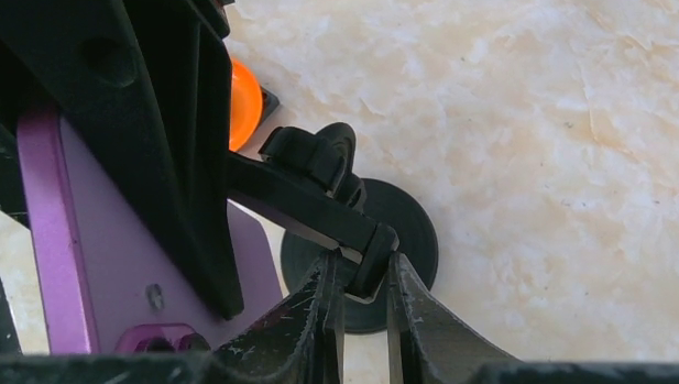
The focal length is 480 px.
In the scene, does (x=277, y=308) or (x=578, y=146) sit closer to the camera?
(x=277, y=308)

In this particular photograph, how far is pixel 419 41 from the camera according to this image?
402 mm

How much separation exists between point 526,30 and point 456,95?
0.09 m

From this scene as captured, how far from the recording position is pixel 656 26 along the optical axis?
1.258 feet

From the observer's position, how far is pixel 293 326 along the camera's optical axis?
0.09 meters

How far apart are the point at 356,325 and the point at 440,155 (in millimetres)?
144

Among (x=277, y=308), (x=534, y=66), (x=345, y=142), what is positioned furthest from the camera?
(x=534, y=66)

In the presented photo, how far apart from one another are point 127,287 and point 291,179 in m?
0.07

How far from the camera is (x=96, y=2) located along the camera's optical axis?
0.247ft

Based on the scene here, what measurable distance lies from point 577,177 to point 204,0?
1.032ft

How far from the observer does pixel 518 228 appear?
34.2 centimetres

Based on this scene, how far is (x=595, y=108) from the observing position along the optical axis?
0.37 meters

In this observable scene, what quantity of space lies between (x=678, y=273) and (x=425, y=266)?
0.18 metres

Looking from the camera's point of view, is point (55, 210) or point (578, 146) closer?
point (55, 210)

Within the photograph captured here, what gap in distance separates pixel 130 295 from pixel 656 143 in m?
0.39

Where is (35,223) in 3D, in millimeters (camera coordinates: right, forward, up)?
(-50, 83, -5)

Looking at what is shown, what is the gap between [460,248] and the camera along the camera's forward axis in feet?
1.12

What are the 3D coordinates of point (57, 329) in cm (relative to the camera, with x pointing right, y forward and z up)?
(-4.4, 7.8, -2.2)

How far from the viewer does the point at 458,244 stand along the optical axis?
343 millimetres

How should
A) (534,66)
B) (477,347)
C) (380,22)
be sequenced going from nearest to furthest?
(477,347) → (534,66) → (380,22)

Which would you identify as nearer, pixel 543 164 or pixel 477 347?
pixel 477 347

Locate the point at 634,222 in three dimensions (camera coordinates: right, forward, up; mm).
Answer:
(219, 334, -23)

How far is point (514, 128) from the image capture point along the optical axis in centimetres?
36.8
